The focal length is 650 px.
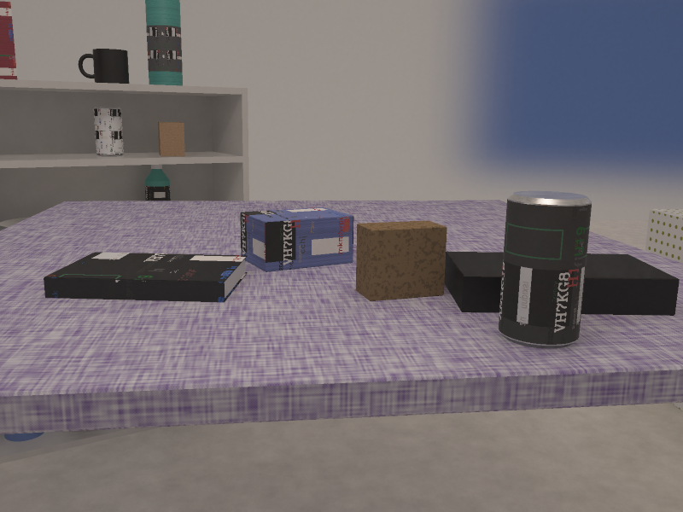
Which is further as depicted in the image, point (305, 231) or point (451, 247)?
point (451, 247)

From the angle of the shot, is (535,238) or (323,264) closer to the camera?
(535,238)

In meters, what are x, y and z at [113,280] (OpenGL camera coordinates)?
(-0.226, -0.024, -0.645)

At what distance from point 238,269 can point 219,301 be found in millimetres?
84

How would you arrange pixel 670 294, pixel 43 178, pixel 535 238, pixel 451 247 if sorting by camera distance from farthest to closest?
pixel 43 178
pixel 451 247
pixel 670 294
pixel 535 238

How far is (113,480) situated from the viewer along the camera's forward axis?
1.502 meters

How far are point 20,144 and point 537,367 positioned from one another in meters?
1.568

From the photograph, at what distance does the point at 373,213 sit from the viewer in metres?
1.250

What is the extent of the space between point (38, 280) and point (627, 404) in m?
0.602

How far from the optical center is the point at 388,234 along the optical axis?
64.7 cm

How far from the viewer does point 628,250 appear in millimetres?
934

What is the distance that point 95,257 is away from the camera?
0.741 meters

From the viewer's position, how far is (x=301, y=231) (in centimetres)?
78.4

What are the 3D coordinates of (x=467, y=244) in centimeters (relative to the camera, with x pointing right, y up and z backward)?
(18.6, 1.7, -96.0)

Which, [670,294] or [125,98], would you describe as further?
[125,98]

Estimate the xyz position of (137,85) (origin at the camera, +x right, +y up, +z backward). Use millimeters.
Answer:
(-489, 409, -1562)

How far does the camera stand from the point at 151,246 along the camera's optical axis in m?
0.914

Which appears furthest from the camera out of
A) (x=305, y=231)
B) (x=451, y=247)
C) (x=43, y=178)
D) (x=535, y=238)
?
(x=43, y=178)

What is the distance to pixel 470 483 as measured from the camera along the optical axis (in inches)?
59.43

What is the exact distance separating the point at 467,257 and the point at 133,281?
0.346 m

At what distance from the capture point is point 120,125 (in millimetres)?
1646

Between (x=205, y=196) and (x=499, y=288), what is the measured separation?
145.1cm

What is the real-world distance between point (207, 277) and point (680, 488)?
4.430 feet
